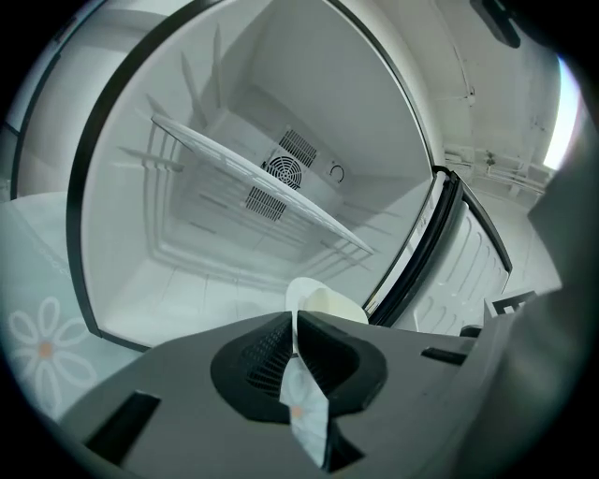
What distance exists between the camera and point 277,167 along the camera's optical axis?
277 millimetres

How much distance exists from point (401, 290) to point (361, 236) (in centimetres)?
13.7

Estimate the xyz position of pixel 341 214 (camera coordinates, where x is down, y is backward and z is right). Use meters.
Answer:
(-0.067, -0.361, 0.109)

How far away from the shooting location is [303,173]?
30.9cm

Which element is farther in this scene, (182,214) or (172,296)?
(182,214)

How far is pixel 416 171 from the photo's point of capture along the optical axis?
218 mm

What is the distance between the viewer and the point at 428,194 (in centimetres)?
21.5

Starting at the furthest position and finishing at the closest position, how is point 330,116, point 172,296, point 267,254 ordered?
point 267,254, point 330,116, point 172,296

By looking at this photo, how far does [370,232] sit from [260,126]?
314 millimetres

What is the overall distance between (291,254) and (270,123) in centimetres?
31.7

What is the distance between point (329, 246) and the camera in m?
0.354

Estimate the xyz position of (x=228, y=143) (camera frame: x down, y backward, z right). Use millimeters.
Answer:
(-183, -219, -134)

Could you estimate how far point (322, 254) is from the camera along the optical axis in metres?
0.363

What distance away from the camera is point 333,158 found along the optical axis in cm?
32.7

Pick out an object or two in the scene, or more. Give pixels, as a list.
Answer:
- plate (323, 301)
- wire shelf (252, 178)

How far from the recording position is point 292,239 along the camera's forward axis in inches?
14.52

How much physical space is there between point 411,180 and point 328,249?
24.7 cm

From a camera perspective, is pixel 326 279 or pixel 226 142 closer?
pixel 226 142
